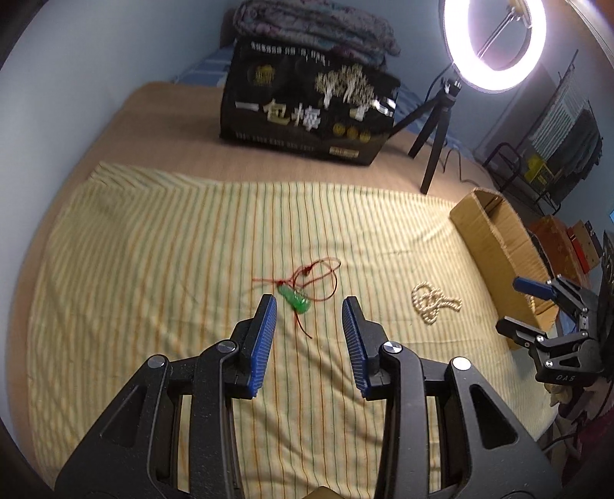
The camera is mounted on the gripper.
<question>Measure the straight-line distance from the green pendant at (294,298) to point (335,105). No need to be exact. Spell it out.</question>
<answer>twenty-five centimetres</answer>
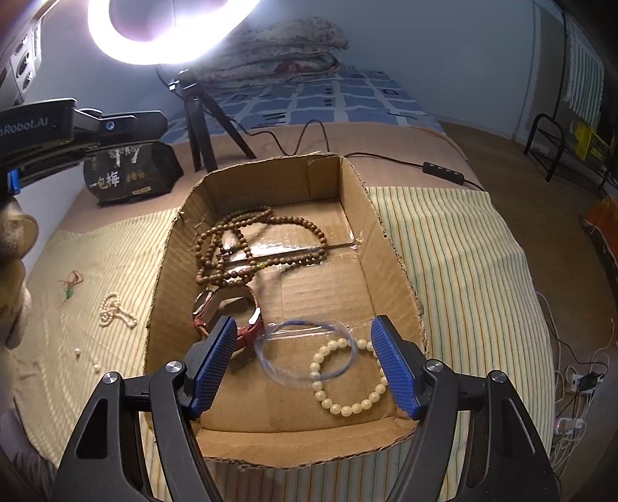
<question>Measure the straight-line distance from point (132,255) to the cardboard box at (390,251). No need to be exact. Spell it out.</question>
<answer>thirty-two centimetres</answer>
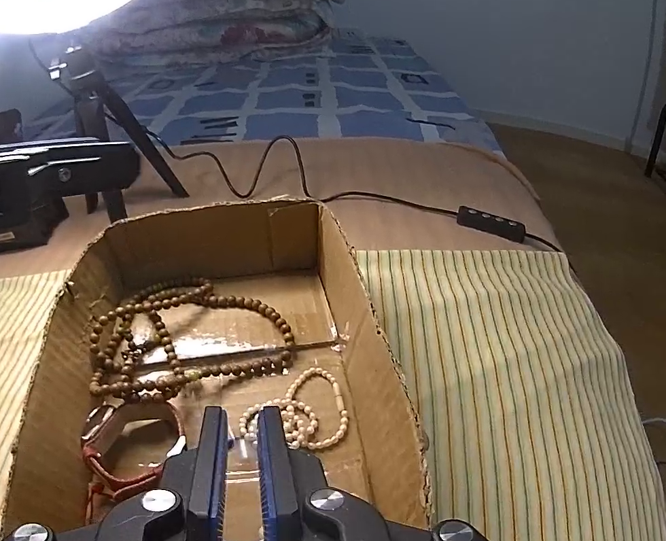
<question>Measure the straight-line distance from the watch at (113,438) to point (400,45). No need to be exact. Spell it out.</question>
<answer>one hundred thirty-eight centimetres</answer>
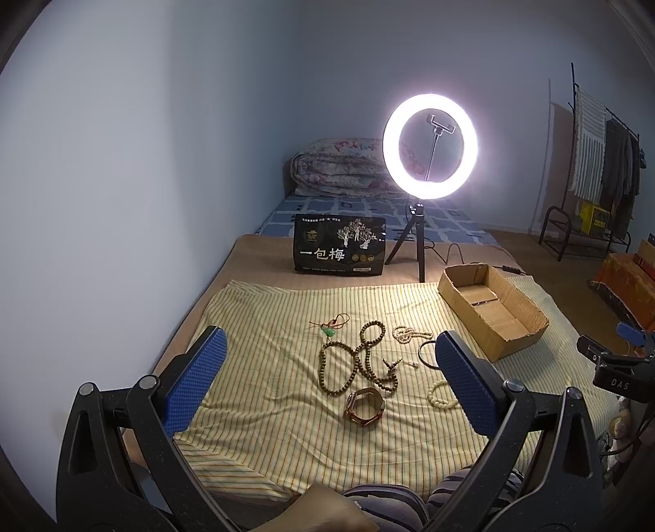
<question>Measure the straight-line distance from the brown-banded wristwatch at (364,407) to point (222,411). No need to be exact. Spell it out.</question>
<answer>twenty-two centimetres</answer>
